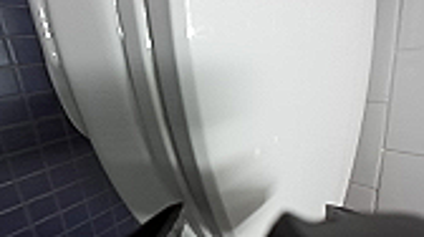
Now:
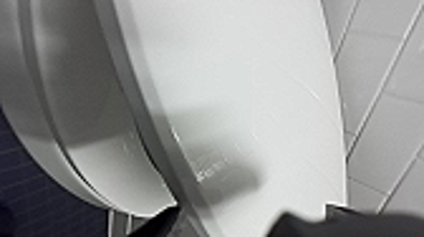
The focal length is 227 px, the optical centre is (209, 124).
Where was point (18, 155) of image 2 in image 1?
[113, 215]
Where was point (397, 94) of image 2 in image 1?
out of view
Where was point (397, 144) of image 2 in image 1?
out of view
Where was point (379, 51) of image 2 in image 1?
out of view
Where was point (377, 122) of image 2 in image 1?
out of view
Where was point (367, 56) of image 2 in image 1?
out of view
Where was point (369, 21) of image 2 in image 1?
out of view
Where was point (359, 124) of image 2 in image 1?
out of view
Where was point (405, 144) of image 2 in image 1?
out of view
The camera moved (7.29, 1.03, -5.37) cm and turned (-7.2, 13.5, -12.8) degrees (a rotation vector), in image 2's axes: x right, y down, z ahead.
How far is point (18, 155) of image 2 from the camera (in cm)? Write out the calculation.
Same point in image 1: (113, 215)
Lens distortion: small
Corrected for the turn = (113, 215) rotated by (7.2, -13.5, 12.8) degrees = (30, 162)
Shift in x = 30 − 18 = 12 px
Pixels from centre = 30 − 209 = -179 px
Depth = (focal length × move right − pixels from centre × move ahead) ÷ shift = (227 × 7.29 − (-179) × (-5.37)) ÷ 12 = (1654.83 − 961.23) ÷ 12 = 693.6 ÷ 12 = 57.8 cm
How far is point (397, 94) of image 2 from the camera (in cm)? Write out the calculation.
Same point in image 1: out of view, so can't triangulate
Estimated depth ≈ 30.8 cm
